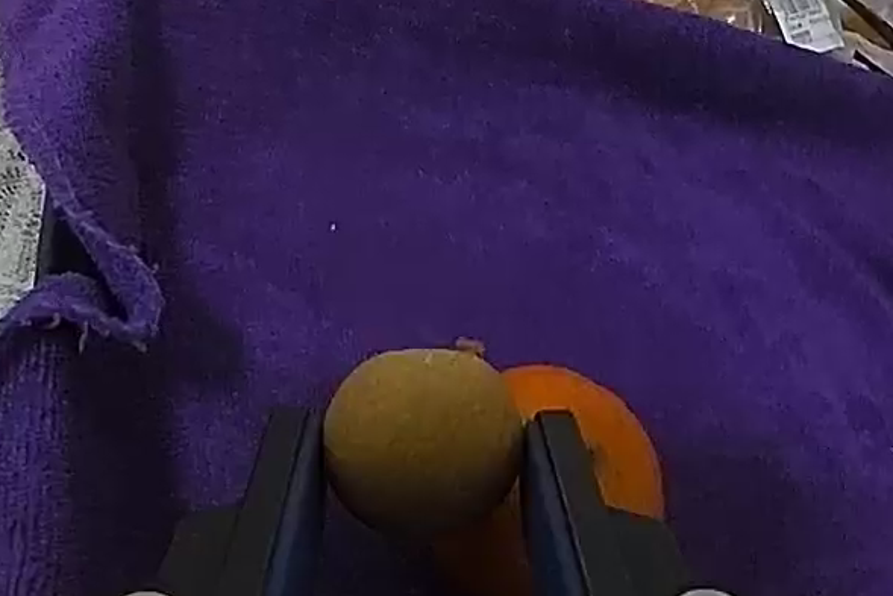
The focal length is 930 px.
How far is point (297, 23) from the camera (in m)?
0.224
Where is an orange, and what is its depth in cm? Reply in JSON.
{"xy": [481, 561], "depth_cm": 13.3}
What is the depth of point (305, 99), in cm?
22.3
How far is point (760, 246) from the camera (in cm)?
25.3
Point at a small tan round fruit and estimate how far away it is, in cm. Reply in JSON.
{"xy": [422, 431], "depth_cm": 11.1}
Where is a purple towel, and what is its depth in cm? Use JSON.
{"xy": [313, 150], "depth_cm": 21.5}
